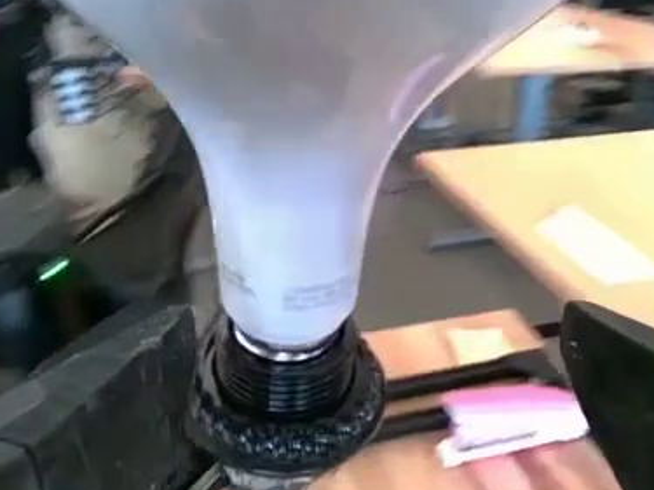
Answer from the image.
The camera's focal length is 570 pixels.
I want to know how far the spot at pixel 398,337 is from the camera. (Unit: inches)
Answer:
29.9
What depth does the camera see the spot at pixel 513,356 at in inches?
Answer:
27.0
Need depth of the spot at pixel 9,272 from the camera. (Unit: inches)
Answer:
8.1
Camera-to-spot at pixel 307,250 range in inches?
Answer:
4.8
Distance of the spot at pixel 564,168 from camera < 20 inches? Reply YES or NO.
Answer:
NO
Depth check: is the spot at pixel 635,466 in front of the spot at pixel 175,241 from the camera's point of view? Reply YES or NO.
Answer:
YES
